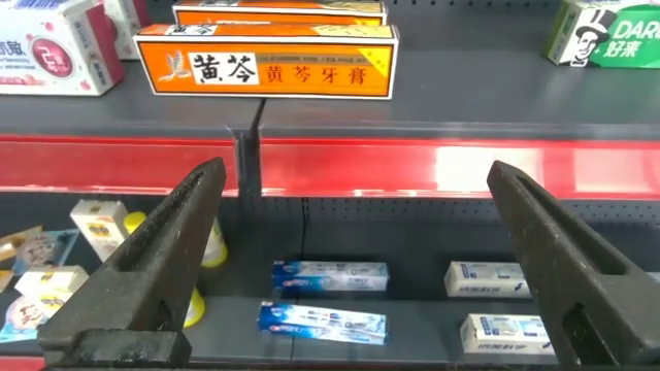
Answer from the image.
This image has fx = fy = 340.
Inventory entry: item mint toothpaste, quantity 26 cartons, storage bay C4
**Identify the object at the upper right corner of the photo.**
It is a green and white Darlie toothpaste box.

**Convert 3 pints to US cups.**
6 US cups

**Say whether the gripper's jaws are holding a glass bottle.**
No, they aren't.

**I'd like to know which is nearer the camera: the point at (526,214) or the point at (63,39).**
the point at (526,214)

**Who is nearer to the camera, the point at (585,257) or the point at (90,80)?**
the point at (585,257)

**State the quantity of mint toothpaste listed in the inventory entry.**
The entry lists 26 cartons of mint toothpaste.

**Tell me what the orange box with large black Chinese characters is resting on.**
A dark grey shelf

